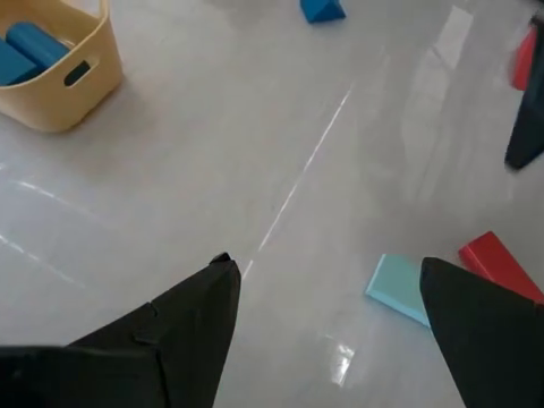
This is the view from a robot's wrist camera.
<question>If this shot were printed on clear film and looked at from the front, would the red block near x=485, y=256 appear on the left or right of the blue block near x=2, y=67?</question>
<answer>right</answer>
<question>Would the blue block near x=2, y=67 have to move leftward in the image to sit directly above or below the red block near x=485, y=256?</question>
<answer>no</answer>
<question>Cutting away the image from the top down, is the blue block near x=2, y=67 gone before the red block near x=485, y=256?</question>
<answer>yes</answer>
